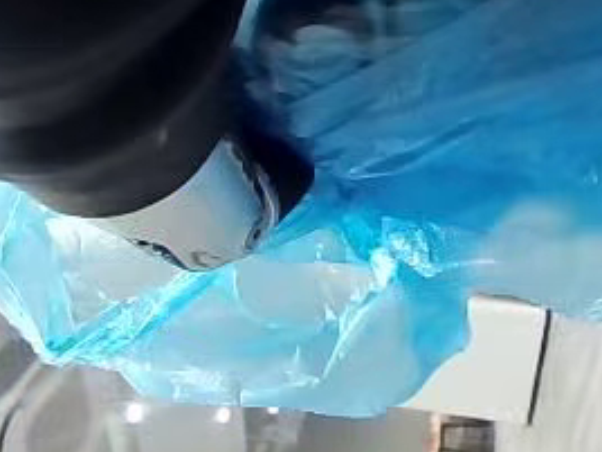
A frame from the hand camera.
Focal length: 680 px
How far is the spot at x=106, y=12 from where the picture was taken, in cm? 4.9
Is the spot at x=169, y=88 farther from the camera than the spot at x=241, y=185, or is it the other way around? spot at x=241, y=185
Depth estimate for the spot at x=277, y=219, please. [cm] 10.3
